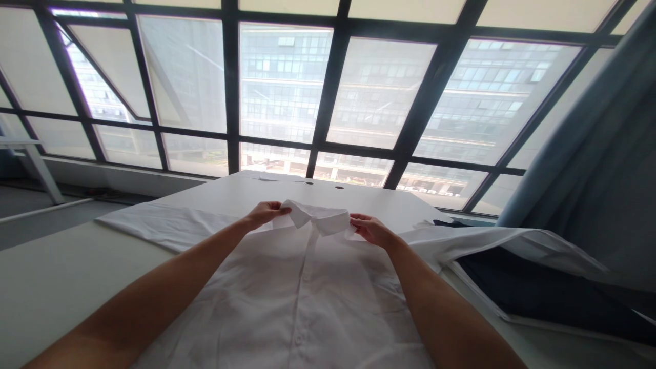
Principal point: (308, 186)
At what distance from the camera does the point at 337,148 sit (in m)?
1.544

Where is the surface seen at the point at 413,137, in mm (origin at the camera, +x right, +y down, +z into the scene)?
(923, -567, 1439)

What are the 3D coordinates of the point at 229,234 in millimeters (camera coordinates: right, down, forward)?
(-152, 125, 317)

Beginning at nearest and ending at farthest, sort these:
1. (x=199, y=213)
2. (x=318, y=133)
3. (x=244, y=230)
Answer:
(x=244, y=230) < (x=199, y=213) < (x=318, y=133)

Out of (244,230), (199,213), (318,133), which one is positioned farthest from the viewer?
(318,133)

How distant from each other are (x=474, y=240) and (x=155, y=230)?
2.735ft

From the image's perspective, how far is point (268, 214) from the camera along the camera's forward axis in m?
0.387

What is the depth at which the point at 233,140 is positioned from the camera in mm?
1636

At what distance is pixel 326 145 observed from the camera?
152.7 centimetres

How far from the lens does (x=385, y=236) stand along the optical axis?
1.217 ft

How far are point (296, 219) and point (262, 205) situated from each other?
0.319 feet

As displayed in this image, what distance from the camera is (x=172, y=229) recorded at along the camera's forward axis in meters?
0.445

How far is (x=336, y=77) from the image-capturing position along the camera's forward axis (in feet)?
4.302

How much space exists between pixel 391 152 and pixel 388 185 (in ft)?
1.371

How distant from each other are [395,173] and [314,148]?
0.818 metres

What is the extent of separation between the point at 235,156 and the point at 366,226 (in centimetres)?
171.3

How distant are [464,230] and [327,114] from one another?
4.475 feet

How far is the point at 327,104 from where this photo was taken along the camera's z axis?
1368mm

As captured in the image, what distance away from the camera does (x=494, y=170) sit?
5.340ft

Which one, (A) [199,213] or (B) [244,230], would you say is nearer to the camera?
(B) [244,230]

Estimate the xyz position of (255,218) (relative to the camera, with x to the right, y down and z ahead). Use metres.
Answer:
(-0.119, 0.095, 0.366)

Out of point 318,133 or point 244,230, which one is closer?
point 244,230
